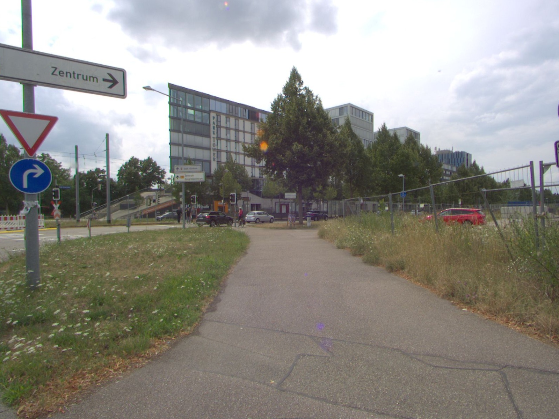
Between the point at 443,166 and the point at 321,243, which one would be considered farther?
the point at 443,166

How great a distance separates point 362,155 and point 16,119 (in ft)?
125

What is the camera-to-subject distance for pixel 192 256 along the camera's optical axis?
10.2m

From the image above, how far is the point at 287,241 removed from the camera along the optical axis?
16.5 metres

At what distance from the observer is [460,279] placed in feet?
17.8

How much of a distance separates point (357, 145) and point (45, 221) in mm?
32557

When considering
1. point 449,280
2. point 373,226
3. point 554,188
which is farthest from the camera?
point 373,226

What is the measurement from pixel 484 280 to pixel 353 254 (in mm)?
5728

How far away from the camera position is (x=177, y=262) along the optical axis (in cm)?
900

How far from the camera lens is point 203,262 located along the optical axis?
8672 mm

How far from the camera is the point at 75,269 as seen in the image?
788 cm

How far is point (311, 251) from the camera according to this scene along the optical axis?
12142 mm

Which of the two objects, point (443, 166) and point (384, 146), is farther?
point (443, 166)

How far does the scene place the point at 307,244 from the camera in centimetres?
1482

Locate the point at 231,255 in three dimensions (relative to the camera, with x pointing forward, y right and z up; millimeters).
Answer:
(10382, -1431, -1345)

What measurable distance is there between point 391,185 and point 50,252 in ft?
139

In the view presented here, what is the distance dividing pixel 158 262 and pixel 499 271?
7.57 metres

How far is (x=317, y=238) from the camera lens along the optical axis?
57.8ft

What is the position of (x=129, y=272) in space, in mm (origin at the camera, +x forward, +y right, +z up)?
(7567, -3273, -1328)

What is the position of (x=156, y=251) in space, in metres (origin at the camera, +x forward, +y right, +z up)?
(11.11, -3.95, -1.31)

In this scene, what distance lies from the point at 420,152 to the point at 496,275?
5322 cm

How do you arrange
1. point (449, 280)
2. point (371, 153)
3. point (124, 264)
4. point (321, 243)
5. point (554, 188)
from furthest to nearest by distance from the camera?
point (371, 153) → point (321, 243) → point (124, 264) → point (449, 280) → point (554, 188)

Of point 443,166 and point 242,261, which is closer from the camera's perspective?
point 242,261
